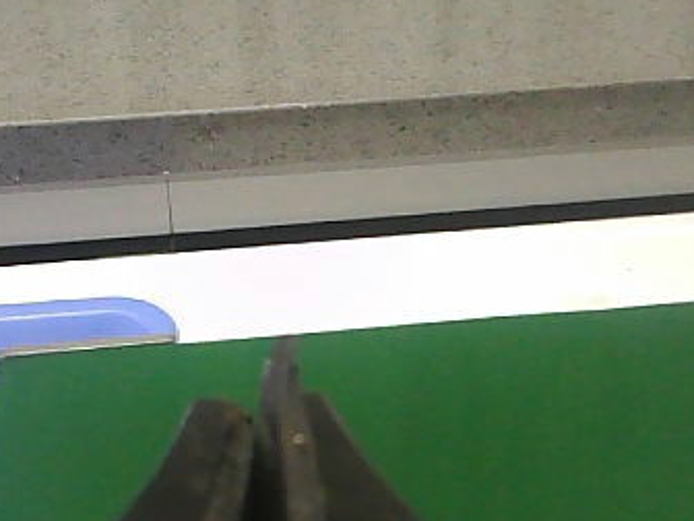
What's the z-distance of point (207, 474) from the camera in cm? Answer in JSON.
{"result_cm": 9.6}
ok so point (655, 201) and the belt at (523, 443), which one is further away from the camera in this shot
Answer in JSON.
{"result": "point (655, 201)"}
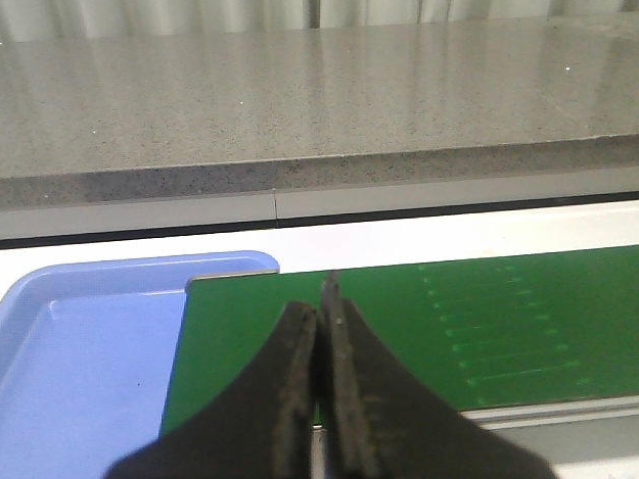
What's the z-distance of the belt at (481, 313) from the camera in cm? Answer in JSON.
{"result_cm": 39.3}
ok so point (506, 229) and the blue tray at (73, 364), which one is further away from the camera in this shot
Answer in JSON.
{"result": "point (506, 229)"}
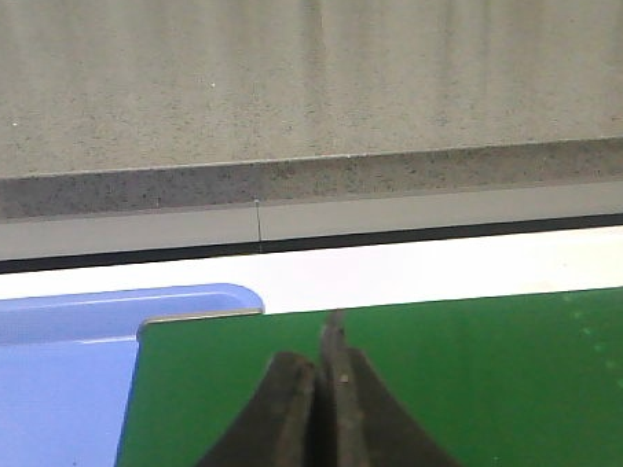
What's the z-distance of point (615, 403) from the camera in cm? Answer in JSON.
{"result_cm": 36.2}
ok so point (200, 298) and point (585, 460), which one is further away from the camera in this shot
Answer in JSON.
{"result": "point (200, 298)"}
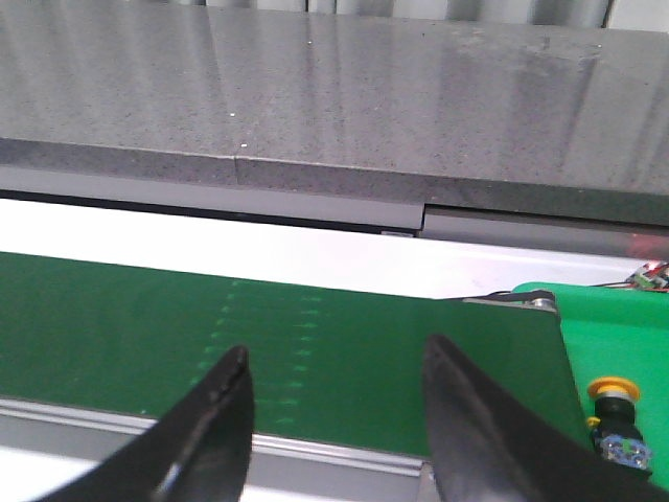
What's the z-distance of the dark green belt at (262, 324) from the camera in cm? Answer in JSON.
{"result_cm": 42.1}
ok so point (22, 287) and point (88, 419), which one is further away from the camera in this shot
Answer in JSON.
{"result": "point (22, 287)"}
